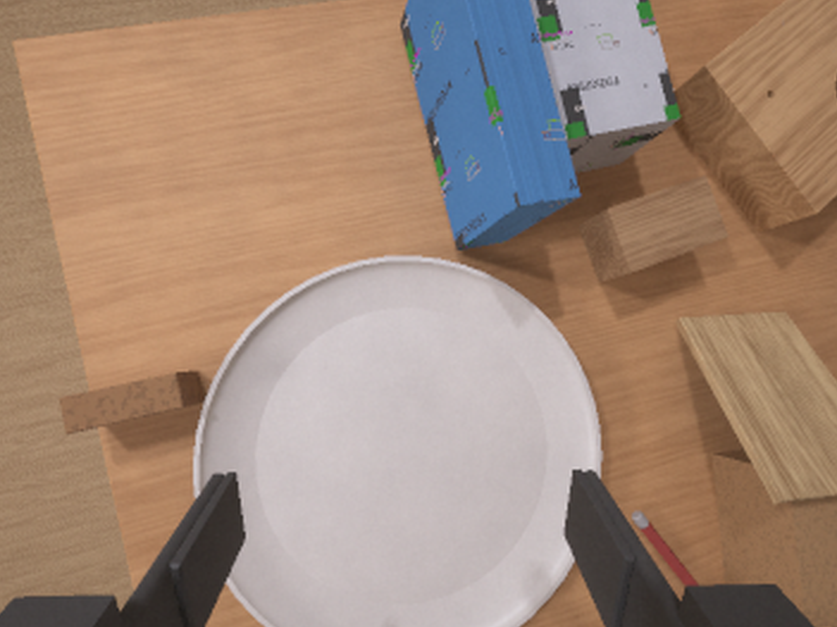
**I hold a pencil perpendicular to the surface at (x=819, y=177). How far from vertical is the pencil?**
0°

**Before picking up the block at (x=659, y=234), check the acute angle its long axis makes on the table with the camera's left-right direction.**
20°

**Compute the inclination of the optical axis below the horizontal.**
81°

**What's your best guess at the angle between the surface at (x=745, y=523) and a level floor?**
90°

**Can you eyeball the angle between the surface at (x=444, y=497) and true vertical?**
90°

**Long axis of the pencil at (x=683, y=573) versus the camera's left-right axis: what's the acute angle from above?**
51°

